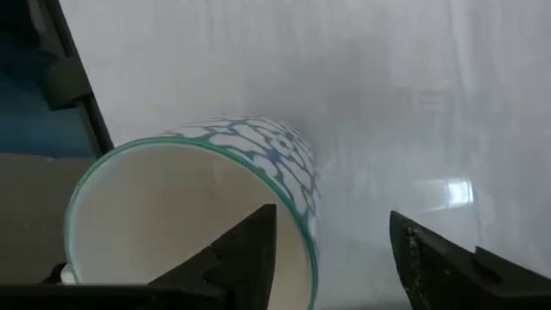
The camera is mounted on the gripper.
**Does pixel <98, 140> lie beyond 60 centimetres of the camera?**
no

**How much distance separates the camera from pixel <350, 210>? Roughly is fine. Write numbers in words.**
twenty-one centimetres

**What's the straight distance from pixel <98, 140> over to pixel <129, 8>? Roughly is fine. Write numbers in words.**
nine centimetres

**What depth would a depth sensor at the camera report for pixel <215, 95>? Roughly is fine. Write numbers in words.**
twenty-one centimetres

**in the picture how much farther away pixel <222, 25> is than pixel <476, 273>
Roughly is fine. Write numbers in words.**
fourteen centimetres

